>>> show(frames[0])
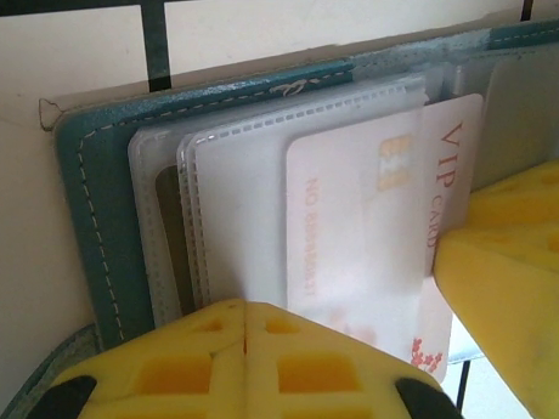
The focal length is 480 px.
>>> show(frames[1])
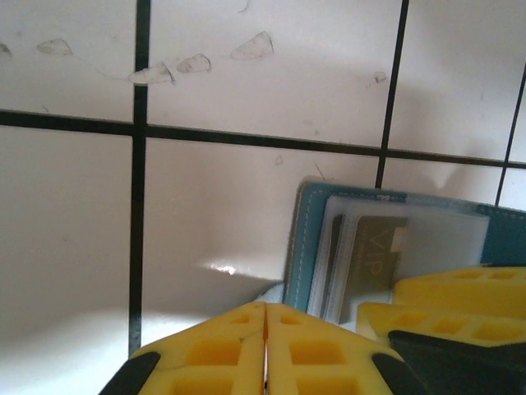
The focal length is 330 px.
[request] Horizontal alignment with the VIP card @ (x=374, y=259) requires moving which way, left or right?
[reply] Right.
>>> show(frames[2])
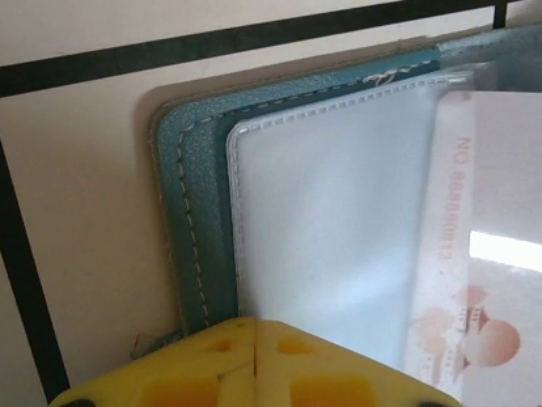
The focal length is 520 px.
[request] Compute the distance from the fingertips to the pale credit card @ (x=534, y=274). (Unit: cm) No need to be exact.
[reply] 6 centimetres.
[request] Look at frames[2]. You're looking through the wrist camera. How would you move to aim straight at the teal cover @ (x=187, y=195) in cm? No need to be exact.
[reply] Left: 1 centimetre; up: 3 centimetres.
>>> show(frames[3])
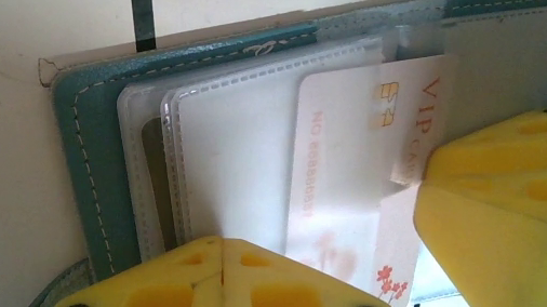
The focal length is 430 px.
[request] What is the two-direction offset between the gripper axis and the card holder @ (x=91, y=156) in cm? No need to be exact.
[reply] Left: 2 centimetres; up: 3 centimetres.
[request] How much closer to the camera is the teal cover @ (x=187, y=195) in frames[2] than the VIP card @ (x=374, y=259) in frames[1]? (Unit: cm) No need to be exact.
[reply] 5 centimetres.
